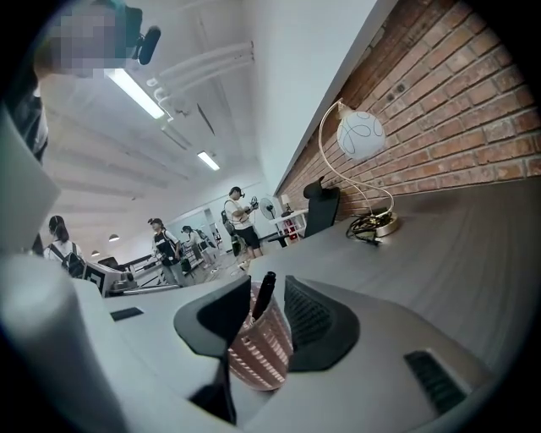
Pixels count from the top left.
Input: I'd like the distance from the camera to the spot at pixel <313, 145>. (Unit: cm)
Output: About 114.6 centimeters
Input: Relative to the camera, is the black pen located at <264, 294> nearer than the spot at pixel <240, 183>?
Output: Yes
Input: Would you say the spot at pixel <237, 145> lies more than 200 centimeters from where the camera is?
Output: Yes
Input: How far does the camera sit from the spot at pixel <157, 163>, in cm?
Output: About 288.8 centimeters
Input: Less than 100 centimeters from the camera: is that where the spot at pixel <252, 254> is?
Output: No
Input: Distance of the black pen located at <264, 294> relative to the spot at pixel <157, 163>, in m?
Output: About 4.594 meters
